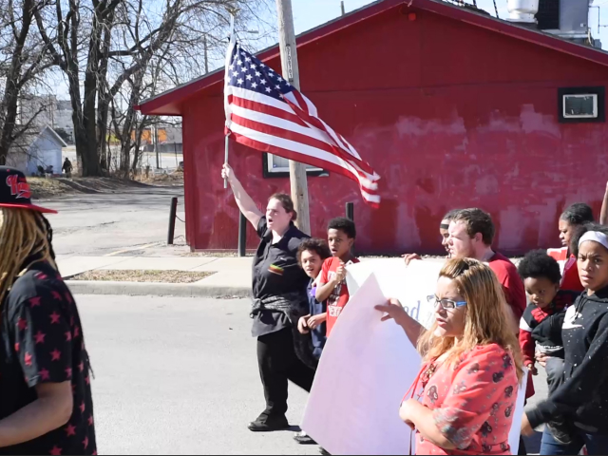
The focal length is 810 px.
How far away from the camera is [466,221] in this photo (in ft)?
14.0

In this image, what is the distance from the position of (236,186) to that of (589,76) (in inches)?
396

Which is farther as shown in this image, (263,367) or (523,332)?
(263,367)

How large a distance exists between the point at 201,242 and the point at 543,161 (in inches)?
264

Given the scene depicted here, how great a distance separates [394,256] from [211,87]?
467 cm

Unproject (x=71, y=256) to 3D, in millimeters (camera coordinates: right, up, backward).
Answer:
(-4653, -561, -16261)

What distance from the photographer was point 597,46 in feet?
77.9

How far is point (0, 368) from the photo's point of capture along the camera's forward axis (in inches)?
93.7

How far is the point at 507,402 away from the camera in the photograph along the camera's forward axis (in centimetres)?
272

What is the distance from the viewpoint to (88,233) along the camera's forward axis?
21.0m

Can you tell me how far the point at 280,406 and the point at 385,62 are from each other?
10256 millimetres

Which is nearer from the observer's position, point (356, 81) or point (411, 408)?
point (411, 408)

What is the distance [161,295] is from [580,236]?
28.7ft

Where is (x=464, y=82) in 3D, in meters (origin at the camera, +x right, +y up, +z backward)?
(2.93, 2.67, -14.83)

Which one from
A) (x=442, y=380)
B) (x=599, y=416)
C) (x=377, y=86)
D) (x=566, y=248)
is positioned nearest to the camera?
(x=442, y=380)

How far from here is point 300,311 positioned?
5672mm

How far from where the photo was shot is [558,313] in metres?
4.22

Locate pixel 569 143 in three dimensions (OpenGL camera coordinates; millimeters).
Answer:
(4808, 1523, -14676)

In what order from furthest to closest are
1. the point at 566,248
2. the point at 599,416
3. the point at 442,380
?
the point at 566,248
the point at 599,416
the point at 442,380

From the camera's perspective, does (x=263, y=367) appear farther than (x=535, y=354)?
Yes

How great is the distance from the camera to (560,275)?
4.40 m

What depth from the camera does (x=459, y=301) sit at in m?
2.84

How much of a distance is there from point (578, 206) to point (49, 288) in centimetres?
376
